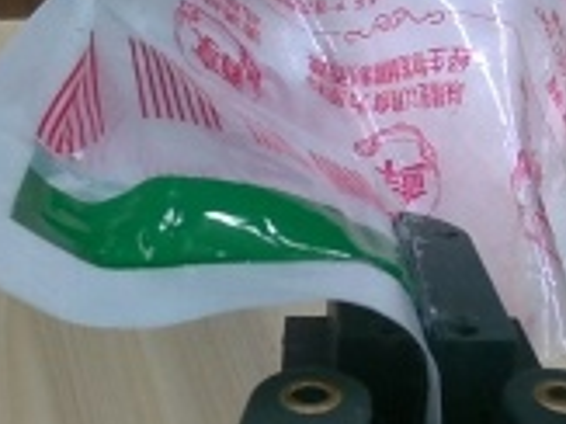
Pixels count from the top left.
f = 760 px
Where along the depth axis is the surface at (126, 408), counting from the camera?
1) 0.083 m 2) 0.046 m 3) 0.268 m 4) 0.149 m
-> 3)
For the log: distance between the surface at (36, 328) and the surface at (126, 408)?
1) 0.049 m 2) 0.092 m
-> 1)
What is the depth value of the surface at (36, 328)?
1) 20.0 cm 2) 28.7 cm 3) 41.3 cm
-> 2)
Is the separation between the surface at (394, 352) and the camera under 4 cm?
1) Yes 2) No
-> 2)
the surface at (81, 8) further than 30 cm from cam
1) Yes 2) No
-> 2)
